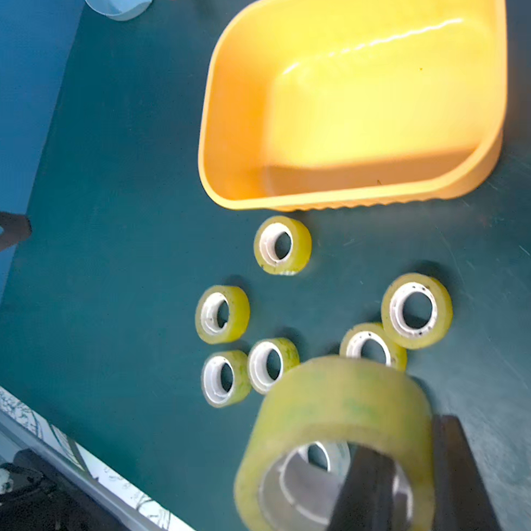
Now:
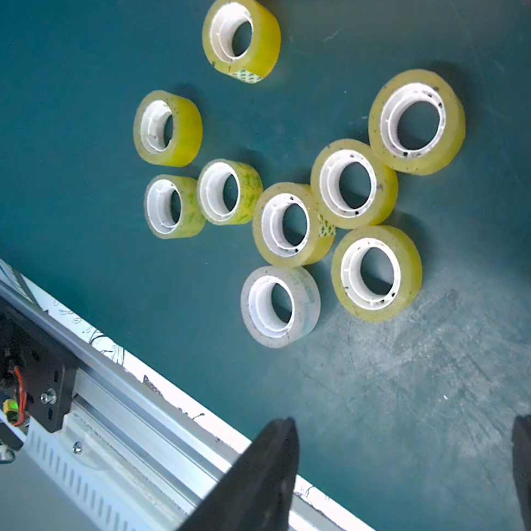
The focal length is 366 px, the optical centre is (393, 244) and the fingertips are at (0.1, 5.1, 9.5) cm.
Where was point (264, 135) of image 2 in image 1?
[299, 315]
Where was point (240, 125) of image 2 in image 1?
[281, 308]
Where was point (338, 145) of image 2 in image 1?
[359, 328]
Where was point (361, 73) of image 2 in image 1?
[373, 268]
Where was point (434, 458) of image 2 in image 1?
out of view
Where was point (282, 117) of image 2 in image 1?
[313, 301]
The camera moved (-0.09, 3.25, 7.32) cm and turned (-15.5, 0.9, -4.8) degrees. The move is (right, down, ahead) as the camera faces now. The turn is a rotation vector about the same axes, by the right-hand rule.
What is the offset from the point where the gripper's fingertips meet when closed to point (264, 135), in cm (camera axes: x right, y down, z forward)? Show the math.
Same point in image 1: (299, 315)
Lens distortion: small, but non-square pixels can throw off triangulation
Estimated depth ≈ 24.3 cm
Right of the camera ≈ -8.6 cm
Down from the camera ≈ -6.7 cm
Offset = (right, down, depth) - fingertips = (-8.6, -6.7, 24.3) - (0.1, 5.1, 9.5) = (-8.7, -11.8, 14.8) cm
Between the fingers? no
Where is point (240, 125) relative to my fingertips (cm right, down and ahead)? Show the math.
Same point in image 1: (281, 308)
Lens distortion: small, but non-square pixels can throw off triangulation
Estimated depth ≈ 25.0 cm
Right of the camera ≈ -10.5 cm
Down from the camera ≈ -7.6 cm
Offset = (right, down, depth) - fingertips = (-10.5, -7.6, 25.0) - (0.1, 5.1, 9.5) = (-10.6, -12.7, 15.5) cm
Between the fingers? no
